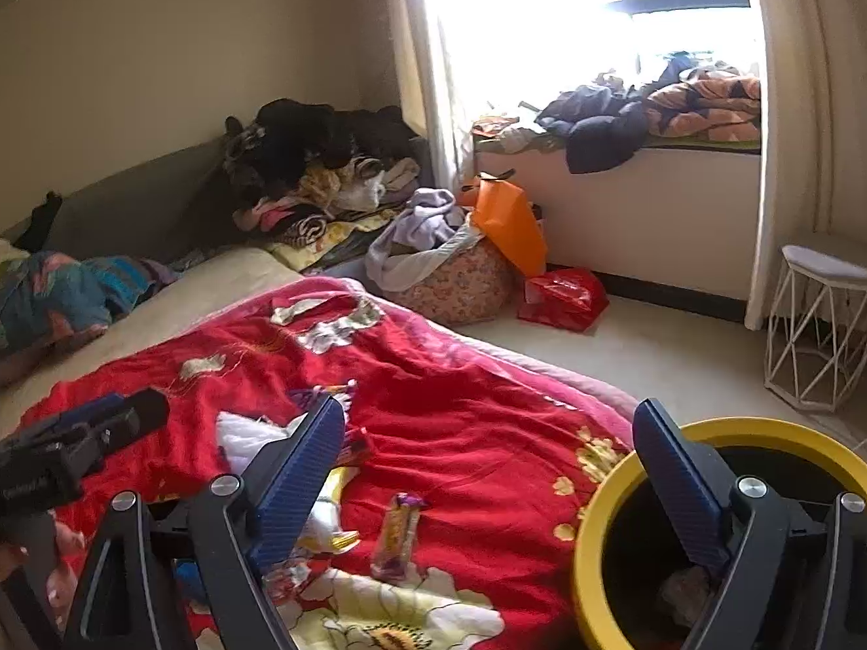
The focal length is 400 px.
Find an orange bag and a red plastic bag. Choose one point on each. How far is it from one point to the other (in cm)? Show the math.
Orange bag: at (512, 227), depth ~ 161.1 cm
Red plastic bag: at (564, 296), depth ~ 155.0 cm
Offset in the image plane ~ 34.3 cm
Depth offset = 161.1 - 155.0 = 6.1 cm
Straight-line distance = sqrt(offset in the image plane**2 + depth offset**2) = sqrt(34.3**2 + 6.1**2) = 34.8 cm
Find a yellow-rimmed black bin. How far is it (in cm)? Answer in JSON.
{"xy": [741, 436], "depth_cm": 29.3}
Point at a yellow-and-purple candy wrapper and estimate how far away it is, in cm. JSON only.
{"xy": [401, 535], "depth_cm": 25.0}
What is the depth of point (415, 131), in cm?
191.4
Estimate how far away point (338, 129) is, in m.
1.633
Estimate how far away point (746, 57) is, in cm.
106.8
